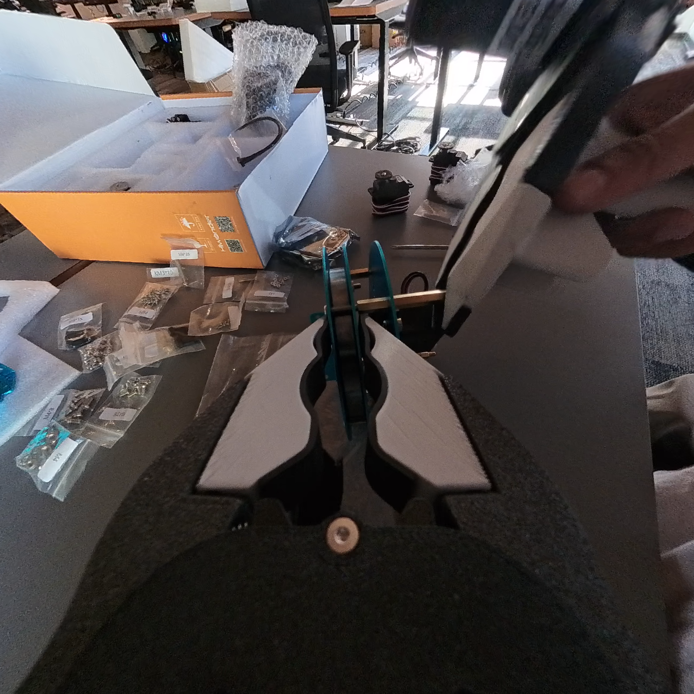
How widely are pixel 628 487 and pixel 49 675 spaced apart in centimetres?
26.2

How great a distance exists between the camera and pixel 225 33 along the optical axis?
2.383m

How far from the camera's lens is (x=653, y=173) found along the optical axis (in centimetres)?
11.1

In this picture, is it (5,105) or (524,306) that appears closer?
(524,306)

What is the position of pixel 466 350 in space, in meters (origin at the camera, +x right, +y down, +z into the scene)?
(0.102, 0.003, 0.250)

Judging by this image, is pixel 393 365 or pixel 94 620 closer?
pixel 94 620

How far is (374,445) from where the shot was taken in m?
0.072

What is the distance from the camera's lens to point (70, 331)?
29.0 centimetres

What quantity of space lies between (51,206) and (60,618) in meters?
0.365

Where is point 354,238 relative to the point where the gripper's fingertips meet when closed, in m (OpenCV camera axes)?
(0.009, -0.113, 0.189)

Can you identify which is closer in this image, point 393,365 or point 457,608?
point 457,608

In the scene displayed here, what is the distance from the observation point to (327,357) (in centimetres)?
12.6

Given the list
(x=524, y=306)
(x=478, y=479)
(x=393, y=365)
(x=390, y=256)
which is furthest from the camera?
(x=390, y=256)

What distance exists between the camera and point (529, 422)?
210 millimetres

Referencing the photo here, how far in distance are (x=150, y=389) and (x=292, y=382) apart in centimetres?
21.8

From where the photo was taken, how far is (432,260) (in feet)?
1.058

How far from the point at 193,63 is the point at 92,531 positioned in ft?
9.789

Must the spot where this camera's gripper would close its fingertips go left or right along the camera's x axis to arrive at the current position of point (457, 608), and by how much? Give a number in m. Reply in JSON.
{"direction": "right", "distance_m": 0.016}

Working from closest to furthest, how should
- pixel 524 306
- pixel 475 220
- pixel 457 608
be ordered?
pixel 457 608, pixel 475 220, pixel 524 306

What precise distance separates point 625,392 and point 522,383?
0.073 m

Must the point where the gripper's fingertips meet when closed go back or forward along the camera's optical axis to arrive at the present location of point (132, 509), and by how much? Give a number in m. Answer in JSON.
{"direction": "back", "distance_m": 0.094}

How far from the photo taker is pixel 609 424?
20.5 centimetres

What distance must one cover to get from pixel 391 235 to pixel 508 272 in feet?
0.721

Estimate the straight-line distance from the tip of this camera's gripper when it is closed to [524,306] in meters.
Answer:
0.208

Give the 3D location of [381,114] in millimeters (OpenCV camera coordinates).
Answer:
(267, -1797, 2253)

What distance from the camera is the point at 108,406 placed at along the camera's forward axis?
24.0 cm

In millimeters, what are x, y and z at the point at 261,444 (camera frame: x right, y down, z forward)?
(-21, 24, 72)
